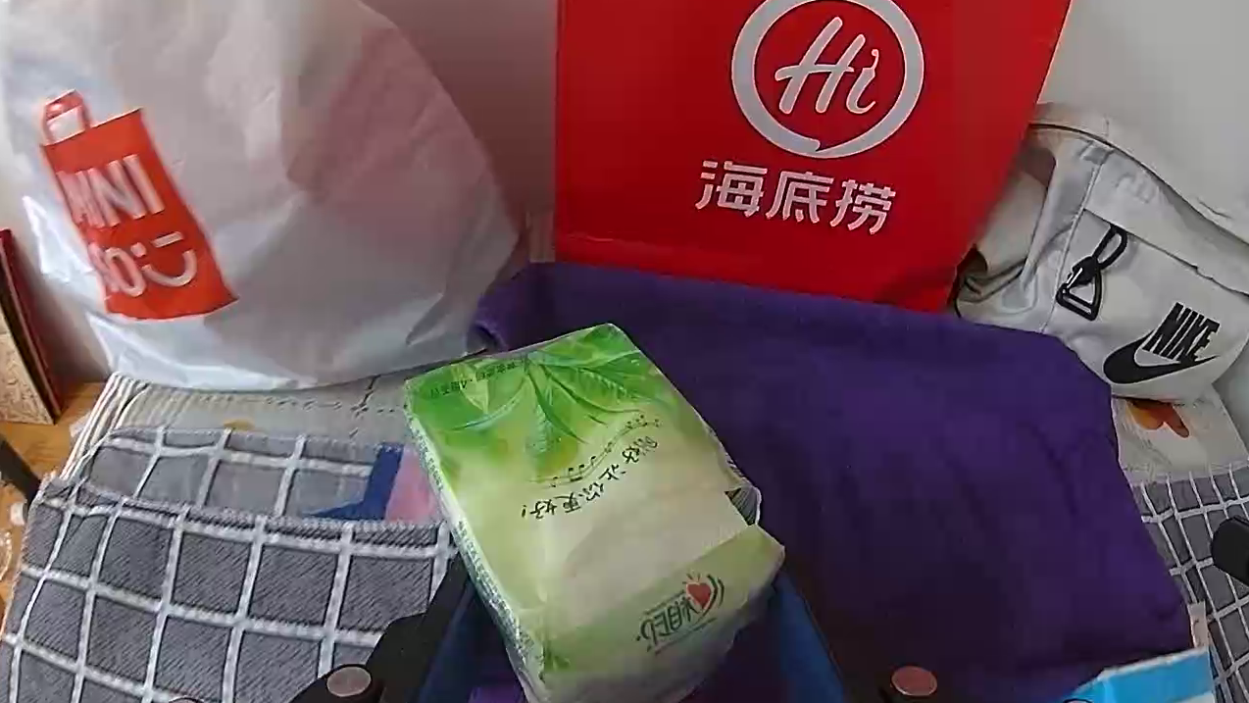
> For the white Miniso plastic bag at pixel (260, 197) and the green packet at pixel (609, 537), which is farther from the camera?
the white Miniso plastic bag
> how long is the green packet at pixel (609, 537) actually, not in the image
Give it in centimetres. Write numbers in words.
eight centimetres
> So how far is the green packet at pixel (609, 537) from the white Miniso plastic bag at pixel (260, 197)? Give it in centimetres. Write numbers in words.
sixteen centimetres
